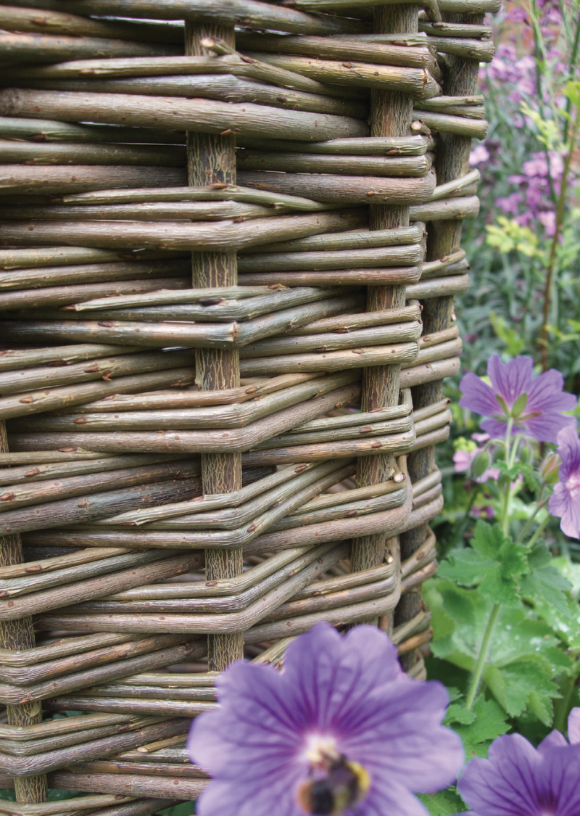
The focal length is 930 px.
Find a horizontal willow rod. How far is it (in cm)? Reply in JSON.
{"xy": [209, 92], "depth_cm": 33.2}
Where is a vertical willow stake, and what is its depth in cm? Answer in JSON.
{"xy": [214, 363], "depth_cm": 35.3}
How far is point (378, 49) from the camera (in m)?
0.356
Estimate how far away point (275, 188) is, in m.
0.358
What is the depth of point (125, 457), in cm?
35.9
